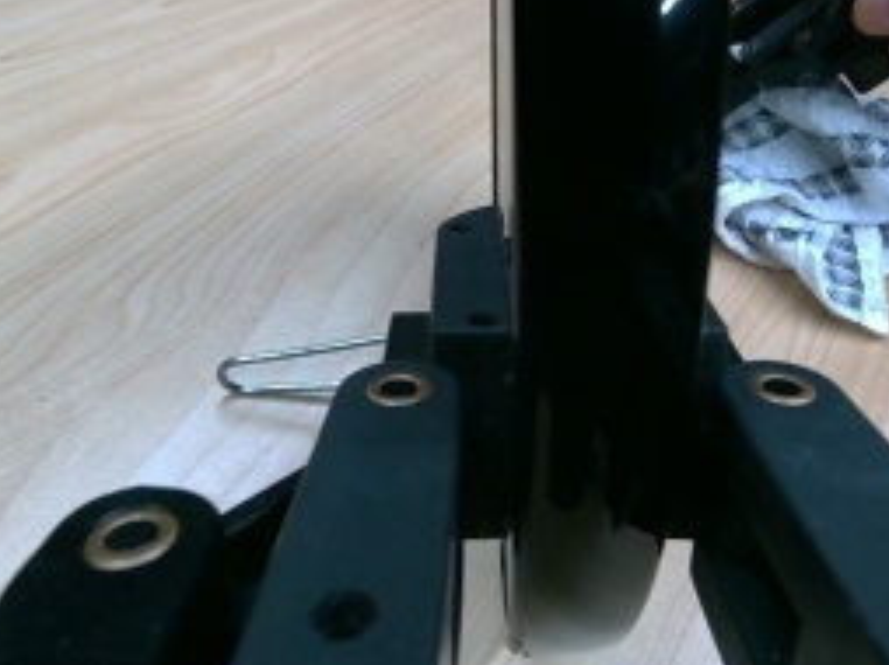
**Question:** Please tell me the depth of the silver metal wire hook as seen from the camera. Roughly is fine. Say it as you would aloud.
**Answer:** eight inches

